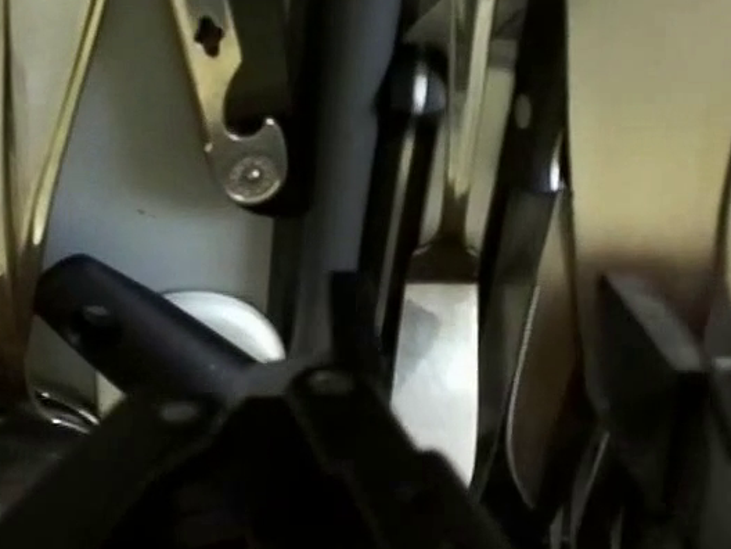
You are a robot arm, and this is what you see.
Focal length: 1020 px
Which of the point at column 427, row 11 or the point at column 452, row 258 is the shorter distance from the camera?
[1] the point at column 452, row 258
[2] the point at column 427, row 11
2
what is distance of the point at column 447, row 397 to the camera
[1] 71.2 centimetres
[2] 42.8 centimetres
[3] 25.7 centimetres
3
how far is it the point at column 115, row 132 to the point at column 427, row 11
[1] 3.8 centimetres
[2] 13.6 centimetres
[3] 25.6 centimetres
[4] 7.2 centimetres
4
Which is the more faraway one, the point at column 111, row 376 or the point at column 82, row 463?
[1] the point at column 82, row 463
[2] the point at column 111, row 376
2
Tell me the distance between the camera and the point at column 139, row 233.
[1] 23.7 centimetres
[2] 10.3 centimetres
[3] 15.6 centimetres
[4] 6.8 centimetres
1
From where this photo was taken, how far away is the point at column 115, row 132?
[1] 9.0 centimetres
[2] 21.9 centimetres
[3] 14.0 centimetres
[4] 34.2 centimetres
2
